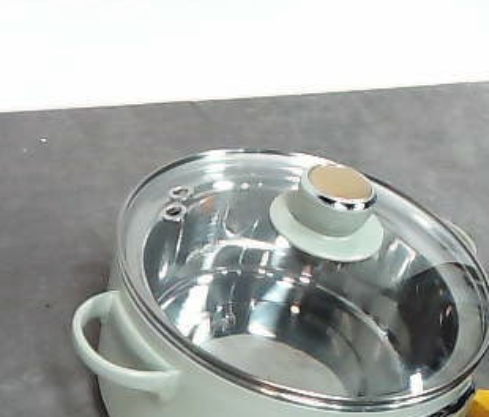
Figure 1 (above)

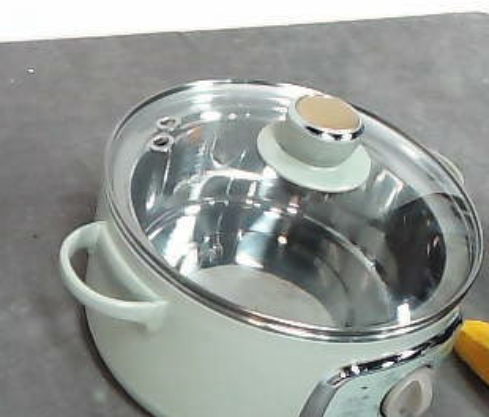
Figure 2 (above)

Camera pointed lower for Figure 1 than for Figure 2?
No

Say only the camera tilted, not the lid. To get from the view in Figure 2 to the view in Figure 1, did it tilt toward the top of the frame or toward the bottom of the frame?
Toward the top of the frame

